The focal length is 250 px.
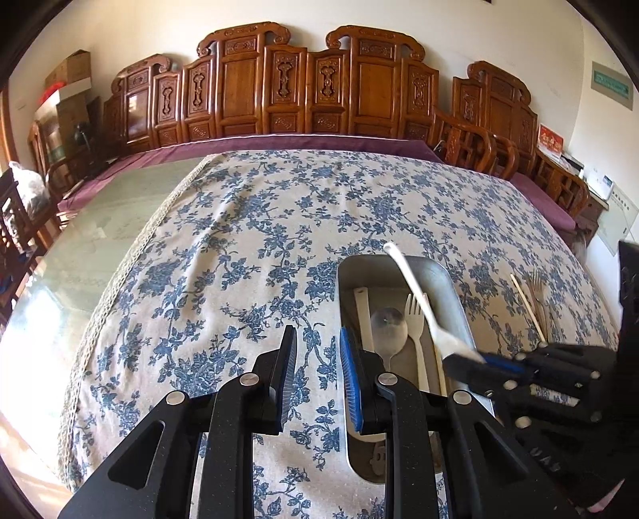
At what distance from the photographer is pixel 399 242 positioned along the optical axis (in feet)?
1.16

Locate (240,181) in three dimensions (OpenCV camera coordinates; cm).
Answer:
(-16.4, -18.8, 47.2)

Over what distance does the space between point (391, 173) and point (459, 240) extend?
0.817 ft

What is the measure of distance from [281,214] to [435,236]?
0.26 m

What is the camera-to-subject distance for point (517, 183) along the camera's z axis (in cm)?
88.6

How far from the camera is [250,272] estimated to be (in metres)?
0.30

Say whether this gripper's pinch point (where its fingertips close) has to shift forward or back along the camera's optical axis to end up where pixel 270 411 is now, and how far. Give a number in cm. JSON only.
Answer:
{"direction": "back", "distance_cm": 6.0}

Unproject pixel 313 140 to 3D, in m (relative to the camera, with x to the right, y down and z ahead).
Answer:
(-0.026, -0.605, 1.017)

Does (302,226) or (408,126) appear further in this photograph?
(408,126)

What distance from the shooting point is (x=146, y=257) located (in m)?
0.32

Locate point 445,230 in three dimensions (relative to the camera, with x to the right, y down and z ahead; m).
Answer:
(0.215, -0.069, 0.376)

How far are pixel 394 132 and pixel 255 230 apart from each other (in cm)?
112.0

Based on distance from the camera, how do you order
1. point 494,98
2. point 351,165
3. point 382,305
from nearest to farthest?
1. point 382,305
2. point 351,165
3. point 494,98

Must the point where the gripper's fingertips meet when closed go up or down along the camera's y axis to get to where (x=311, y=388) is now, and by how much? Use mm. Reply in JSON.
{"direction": "down", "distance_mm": 72}

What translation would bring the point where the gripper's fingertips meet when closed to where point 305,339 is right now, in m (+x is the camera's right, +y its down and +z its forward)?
(-0.013, 0.034, 0.112)

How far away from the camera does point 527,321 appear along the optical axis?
0.25 meters

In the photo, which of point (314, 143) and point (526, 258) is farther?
point (314, 143)

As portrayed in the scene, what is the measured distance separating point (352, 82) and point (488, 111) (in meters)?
0.83

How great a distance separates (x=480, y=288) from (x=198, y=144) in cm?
132.9

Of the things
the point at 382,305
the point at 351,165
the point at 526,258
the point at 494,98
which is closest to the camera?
the point at 382,305

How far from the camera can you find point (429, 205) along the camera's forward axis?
1.441ft

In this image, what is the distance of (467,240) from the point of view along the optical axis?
0.37 metres

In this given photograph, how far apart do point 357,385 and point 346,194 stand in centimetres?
40.9

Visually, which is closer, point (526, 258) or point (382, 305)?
point (382, 305)

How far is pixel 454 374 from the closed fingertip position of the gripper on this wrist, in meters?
0.09

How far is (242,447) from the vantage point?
52mm

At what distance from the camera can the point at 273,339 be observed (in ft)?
0.79
